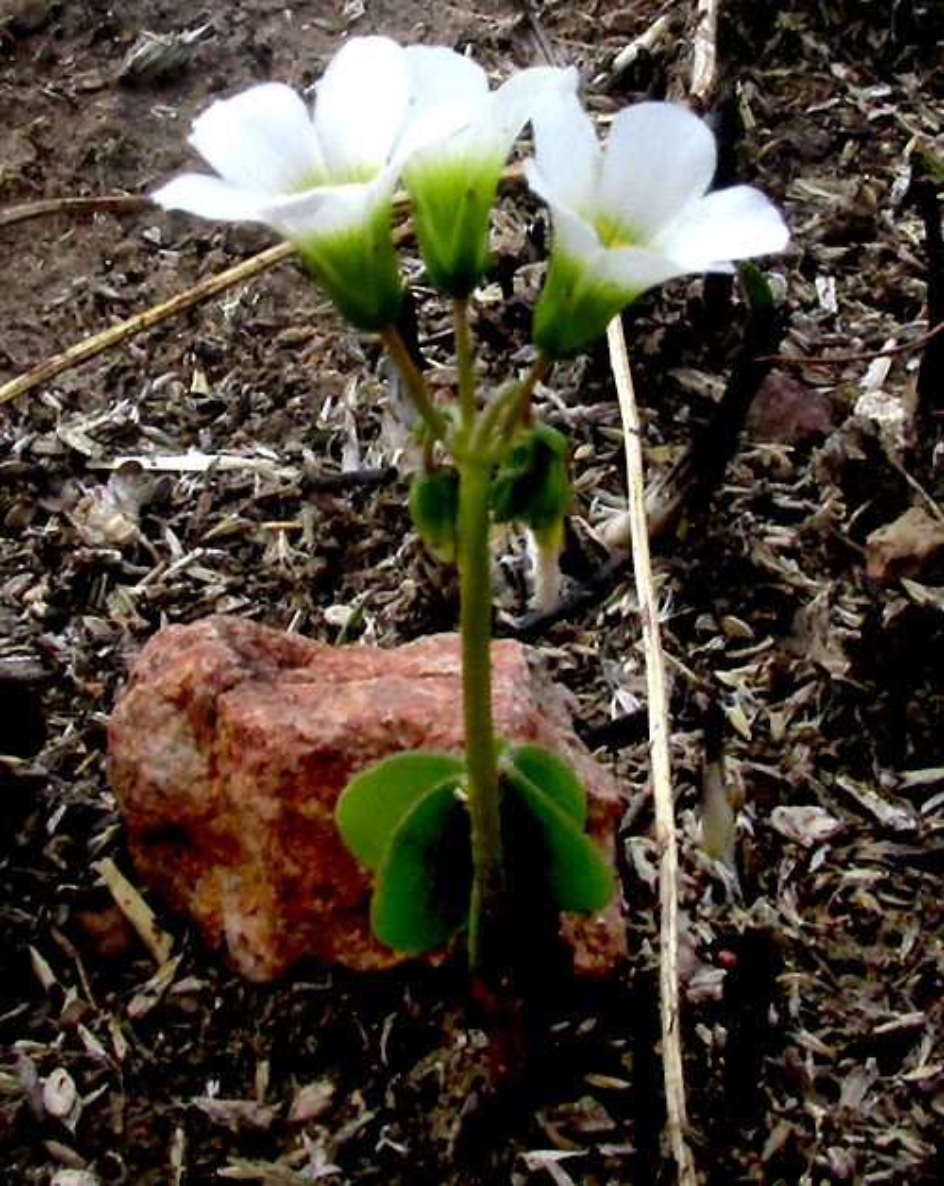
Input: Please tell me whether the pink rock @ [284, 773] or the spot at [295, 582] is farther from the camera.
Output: That's the spot at [295, 582].
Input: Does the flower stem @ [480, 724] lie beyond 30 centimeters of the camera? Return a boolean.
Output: False
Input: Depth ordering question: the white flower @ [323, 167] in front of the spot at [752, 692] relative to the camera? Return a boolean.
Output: True
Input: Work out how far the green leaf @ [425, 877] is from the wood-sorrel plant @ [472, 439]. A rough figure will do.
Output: Around 5 centimeters.
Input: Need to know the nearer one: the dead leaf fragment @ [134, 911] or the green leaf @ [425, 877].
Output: The green leaf, I think.
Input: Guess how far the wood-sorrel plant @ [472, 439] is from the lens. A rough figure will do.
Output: It's 19 centimeters away.
